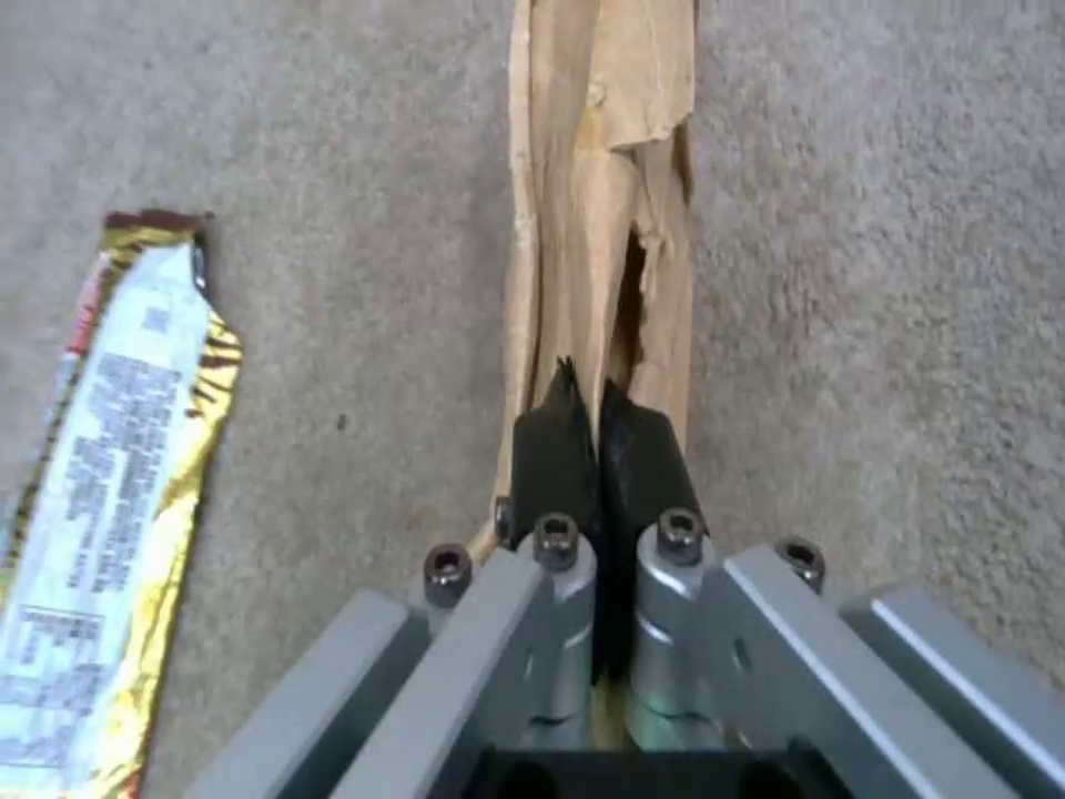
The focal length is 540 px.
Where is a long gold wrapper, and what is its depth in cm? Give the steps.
Location: (111, 499)
Edge pixels: (25, 489), (193, 530)
Size in the image = sqrt((193 - 25)**2 + (530 - 489)**2) = 173 px
True size ~ 5.5 cm
Depth = focal length * true size / size in the image = 540 * 5.5 / 173 = 17.2 cm
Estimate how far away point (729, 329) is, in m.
0.196
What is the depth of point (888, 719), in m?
0.058
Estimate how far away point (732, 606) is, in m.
0.079
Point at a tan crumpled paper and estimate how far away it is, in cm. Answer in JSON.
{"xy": [600, 165], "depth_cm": 12.6}
